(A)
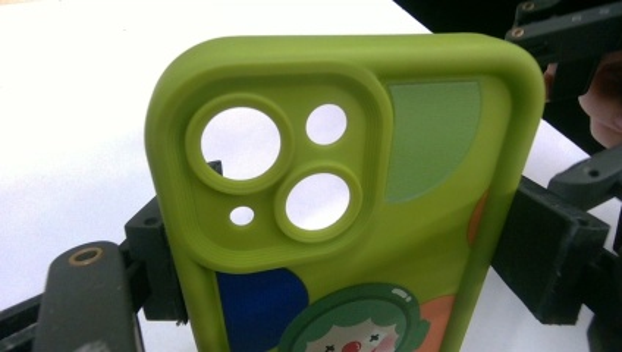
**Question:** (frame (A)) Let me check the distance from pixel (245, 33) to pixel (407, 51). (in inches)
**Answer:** ~12.2 in

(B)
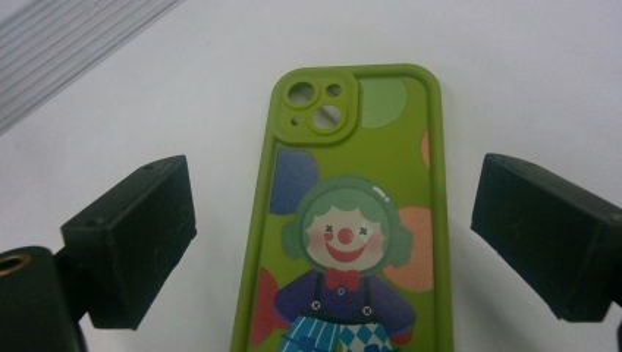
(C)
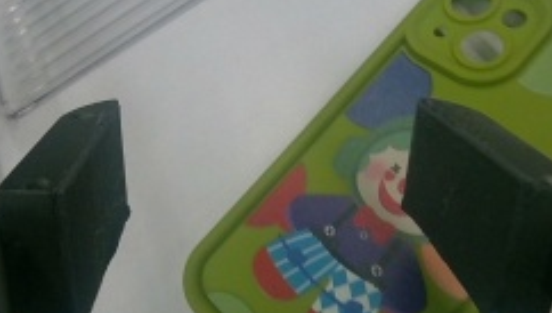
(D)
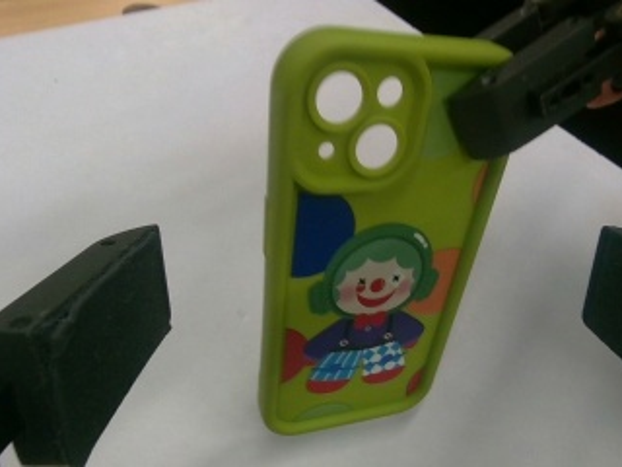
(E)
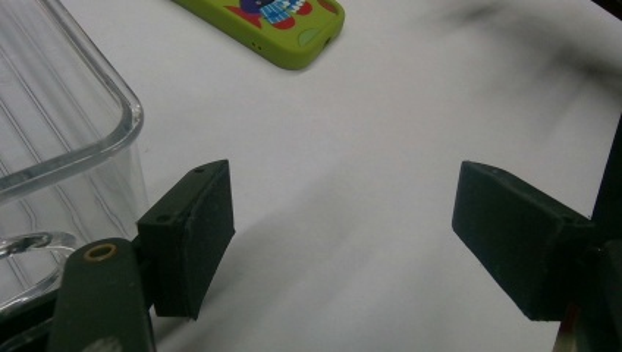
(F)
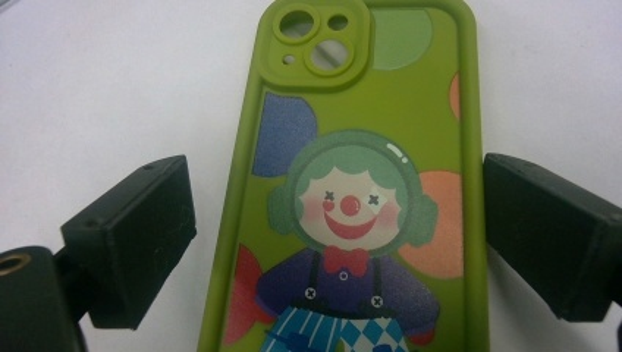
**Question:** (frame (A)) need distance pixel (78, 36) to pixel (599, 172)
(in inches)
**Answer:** ~13.3 in

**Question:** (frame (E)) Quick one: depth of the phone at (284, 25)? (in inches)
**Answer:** Somewhere near 7.6 in.

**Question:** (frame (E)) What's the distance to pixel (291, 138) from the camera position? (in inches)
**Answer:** 6.4 in or so.

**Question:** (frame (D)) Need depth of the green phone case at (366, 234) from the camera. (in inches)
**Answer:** The green phone case at (366, 234) sits about 5.3 in away.

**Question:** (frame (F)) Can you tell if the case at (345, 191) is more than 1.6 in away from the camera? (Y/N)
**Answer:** Y.

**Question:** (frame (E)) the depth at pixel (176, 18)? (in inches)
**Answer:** 7.4 in, roughly.

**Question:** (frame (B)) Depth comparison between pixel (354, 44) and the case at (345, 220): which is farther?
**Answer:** Pixel (354, 44), I'd say.

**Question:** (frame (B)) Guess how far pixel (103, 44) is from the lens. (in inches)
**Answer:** It's 7.8 in away.

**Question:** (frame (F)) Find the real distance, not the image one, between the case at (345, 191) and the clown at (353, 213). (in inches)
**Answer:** About 0.3 in apart.

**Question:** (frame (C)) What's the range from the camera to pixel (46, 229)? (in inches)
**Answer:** Somewhere near 2.8 in.

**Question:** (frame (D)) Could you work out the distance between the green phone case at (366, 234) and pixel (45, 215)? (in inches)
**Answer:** Looks like 7.0 in.

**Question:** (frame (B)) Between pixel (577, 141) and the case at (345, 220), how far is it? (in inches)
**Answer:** About 3.8 in apart.

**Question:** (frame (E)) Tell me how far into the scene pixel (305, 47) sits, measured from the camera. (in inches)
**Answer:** Maybe 7.5 in.

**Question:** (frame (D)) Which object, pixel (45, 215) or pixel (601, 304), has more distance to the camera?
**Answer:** The more distant is pixel (45, 215).

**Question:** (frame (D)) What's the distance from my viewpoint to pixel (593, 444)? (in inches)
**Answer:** About 8.9 in.

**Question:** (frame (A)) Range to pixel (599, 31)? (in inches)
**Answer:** Roughly 5.5 in from the viewpoint.

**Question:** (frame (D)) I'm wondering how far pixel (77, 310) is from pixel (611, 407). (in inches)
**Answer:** It's about 11.7 in.

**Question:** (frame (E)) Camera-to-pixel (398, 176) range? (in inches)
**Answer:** The camera is 6.8 in from pixel (398, 176).

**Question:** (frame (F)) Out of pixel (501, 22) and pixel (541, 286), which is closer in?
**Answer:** Pixel (541, 286).

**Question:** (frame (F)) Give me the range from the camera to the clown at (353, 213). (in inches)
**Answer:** Roughly 3.8 in.

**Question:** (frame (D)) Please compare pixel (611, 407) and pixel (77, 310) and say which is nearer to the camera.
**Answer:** Pixel (77, 310) is nearer the lens.

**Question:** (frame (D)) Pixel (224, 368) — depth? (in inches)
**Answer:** 7.9 in, roughly.

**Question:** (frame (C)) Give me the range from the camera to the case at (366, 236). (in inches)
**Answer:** I'd say 6.0 in.

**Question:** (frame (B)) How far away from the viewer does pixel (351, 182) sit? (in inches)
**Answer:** It's roughly 5.2 in from the lens.

